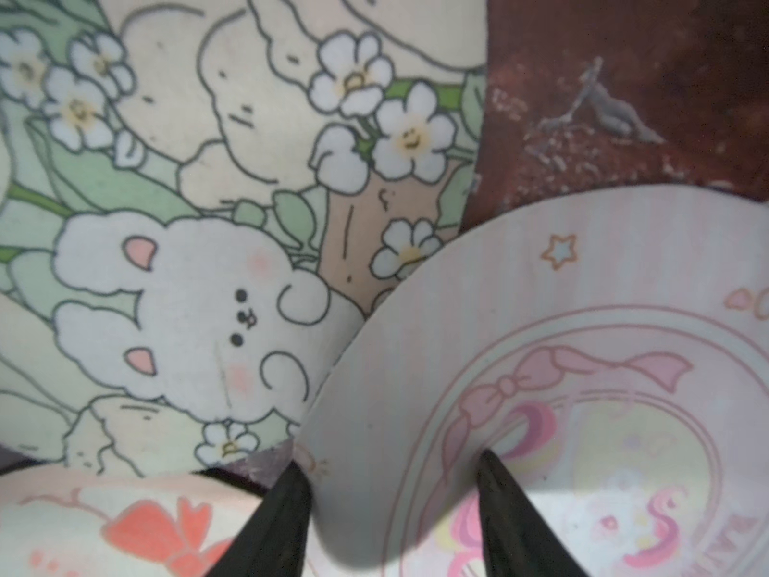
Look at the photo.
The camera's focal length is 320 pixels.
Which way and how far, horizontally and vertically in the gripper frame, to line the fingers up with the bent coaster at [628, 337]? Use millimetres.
right: 61 mm, up: 39 mm
